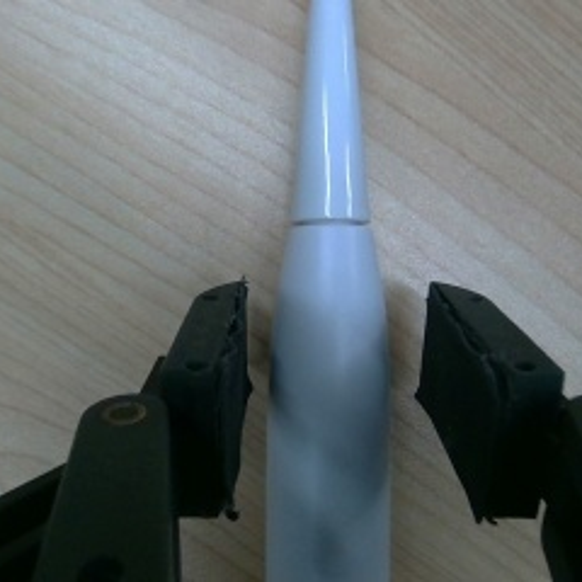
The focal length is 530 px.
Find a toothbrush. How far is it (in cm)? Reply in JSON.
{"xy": [326, 517], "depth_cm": 8.5}
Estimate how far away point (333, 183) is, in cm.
8.8
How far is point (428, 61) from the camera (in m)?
0.115
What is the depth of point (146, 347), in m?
0.116
